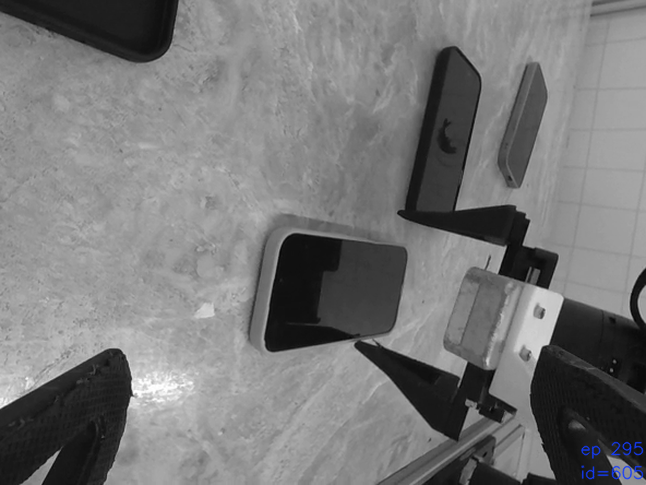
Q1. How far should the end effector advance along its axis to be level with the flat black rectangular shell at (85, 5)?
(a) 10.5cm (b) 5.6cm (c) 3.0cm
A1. a

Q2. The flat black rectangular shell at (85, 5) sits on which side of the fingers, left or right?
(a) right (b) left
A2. b

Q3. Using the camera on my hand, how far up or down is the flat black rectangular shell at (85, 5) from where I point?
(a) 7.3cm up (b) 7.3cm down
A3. a

